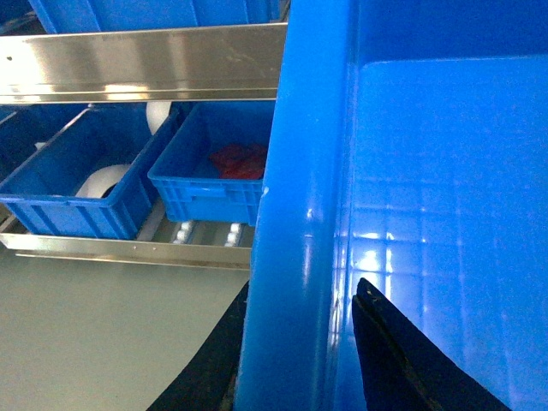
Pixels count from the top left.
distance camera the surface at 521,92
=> 24.1 centimeters
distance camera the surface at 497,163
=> 23.9 centimeters
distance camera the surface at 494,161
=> 23.9 centimeters
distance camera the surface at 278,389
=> 6.0 centimeters
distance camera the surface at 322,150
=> 7.6 centimeters
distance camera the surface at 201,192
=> 88.0 centimeters
